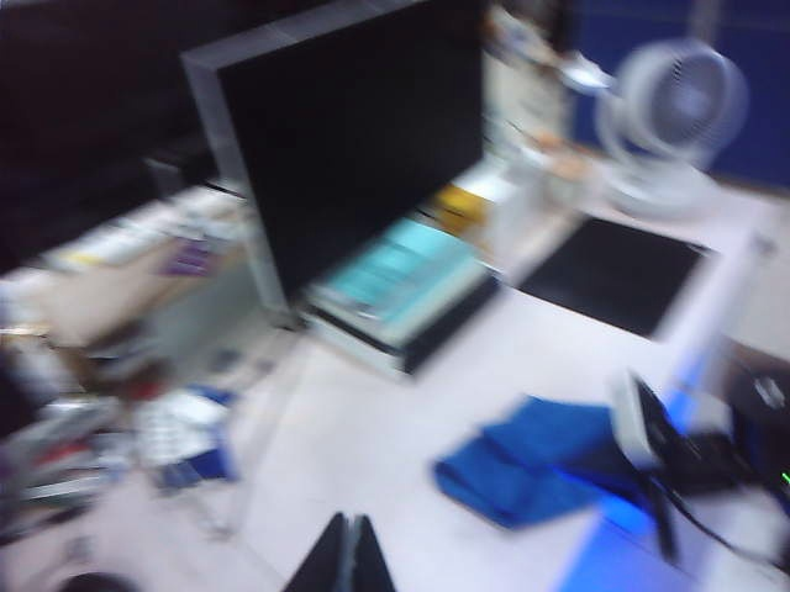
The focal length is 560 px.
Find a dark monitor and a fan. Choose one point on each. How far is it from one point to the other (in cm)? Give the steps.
Dark monitor: pixel (341, 107), depth ≈ 71.9 cm
Fan: pixel (673, 107), depth ≈ 104.8 cm
Gap across the image ≈ 59.1 cm
Depth gap = 104.8 − 71.9 = 32.9 cm
Straight-line distance = √(gap across the image² + depth gap²) = √(59.1² + 32.9²) = 67.6 cm
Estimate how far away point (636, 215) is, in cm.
119.5
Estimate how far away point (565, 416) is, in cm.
77.1
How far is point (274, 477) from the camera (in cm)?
76.0
